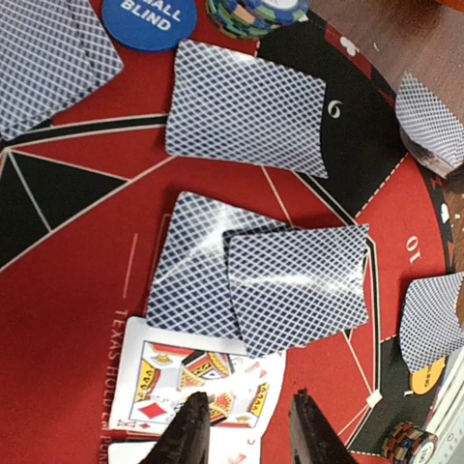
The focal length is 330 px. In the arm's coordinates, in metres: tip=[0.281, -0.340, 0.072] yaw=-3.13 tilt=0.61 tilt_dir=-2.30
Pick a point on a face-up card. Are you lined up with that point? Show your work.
Face-up card: at (165, 364)
Spot straight below the gripper: (201, 355)
Gap right in the image ≈ -0.017 m
Gap up in the image ≈ -0.003 m
Image right, in the arm's axes = (cos(yaw), sin(yaw)) = (cos(-3.13), sin(-3.13)) = (-1.000, -0.012)
Image up, in the arm's axes = (-sin(yaw), cos(yaw)) = (0.012, -1.000)
Move = gap right * image right + gap up * image up = -0.017 * (-1.000, -0.012) + (-0.003) * (0.012, -1.000) = (0.017, 0.003) m
Goal = tip + move = (0.281, -0.340) + (0.017, 0.003) = (0.298, -0.337) m
Length of the move = sqrt(0.017^2 + 0.003^2) = 0.017 m
Lined up (within 0.02 m)? 0.017 < 0.02, so yes
